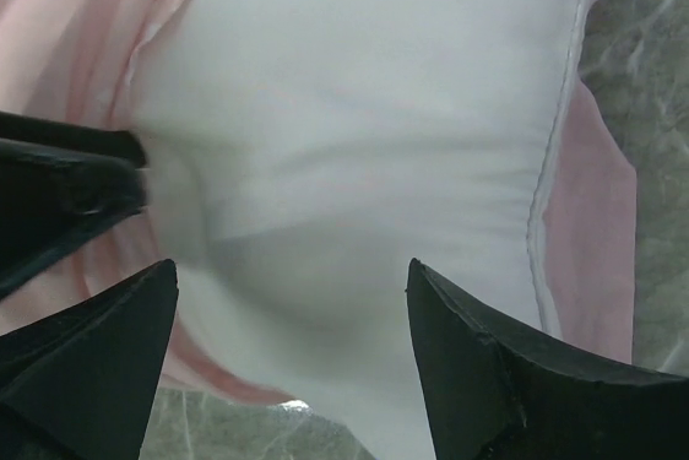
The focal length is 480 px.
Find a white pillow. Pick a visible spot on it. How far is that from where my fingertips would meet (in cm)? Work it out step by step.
Where the fingertips would meet: pixel (289, 274), depth ≈ 14.9 cm
White pillow: pixel (352, 101), depth ≈ 18.1 cm
Ahead = object depth - fingertip depth = 18.1 - 14.9 = 3.2 cm
Right of the fingertips ≈ 2.2 cm
Down from the fingertips ≈ -6.1 cm
Total distance = √(ahead² + right² + down²) = √(3.2² + 2.2² + (-6.1)²) = 7.2 cm
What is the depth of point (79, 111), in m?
0.182
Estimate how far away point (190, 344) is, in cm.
20.1
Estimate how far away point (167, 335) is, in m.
0.140
